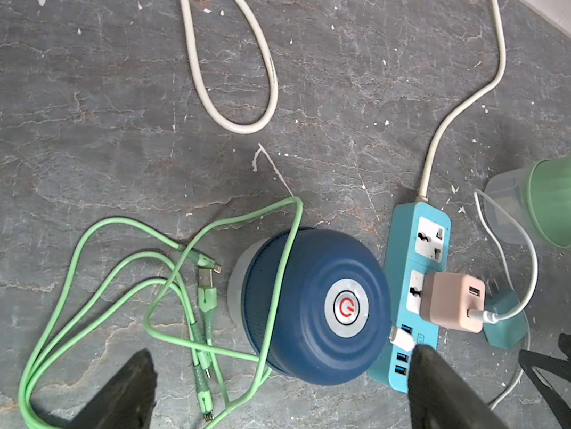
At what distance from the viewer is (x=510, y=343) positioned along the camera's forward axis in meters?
0.392

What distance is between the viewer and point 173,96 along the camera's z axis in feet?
0.961

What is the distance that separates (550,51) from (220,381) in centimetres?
64.3

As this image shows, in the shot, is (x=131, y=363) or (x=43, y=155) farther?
(x=43, y=155)

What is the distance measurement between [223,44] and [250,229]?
0.161m

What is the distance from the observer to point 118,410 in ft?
0.276

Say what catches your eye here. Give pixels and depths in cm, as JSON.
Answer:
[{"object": "power strip", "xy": [418, 285], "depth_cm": 34.1}]

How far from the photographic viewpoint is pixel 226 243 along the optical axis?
30.1 cm

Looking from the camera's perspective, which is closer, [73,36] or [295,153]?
[73,36]

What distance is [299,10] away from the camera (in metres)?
0.354

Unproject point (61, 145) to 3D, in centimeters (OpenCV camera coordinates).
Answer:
(-16.4, -4.8, 25.7)

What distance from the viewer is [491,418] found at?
77 mm

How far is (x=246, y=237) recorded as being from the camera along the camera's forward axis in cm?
30.8

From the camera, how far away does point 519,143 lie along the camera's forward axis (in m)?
0.480

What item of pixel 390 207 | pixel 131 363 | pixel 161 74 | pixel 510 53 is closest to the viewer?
pixel 131 363

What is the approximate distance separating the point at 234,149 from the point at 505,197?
0.309 m

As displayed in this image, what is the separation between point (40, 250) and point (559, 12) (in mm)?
781

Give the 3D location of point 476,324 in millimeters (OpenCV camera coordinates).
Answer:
(154, 81, 302)
